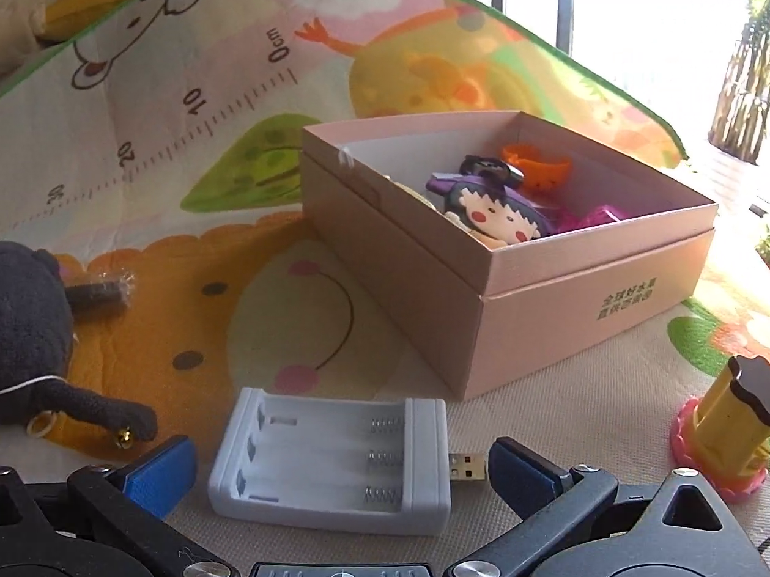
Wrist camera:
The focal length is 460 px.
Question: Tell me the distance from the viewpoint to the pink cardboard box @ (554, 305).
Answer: Around 16.4 cm.

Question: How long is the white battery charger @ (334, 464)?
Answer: Around 7.6 cm.

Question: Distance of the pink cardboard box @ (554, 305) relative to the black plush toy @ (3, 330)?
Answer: Around 21.8 cm.

